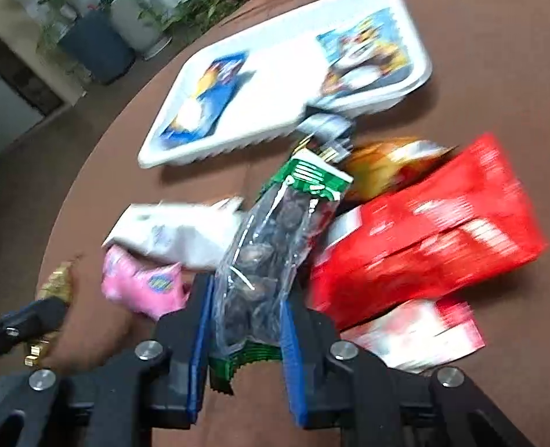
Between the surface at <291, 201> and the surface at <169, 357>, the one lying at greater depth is the surface at <291, 201>.
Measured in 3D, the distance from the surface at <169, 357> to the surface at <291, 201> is 7.0 cm.
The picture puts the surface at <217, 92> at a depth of 35.2 cm.
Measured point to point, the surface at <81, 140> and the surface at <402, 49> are 239.9 cm apart.
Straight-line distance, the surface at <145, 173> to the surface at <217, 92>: 12.2 cm.
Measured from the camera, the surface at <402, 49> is 24.0 cm away.
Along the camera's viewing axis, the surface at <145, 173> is 38.0 cm out.
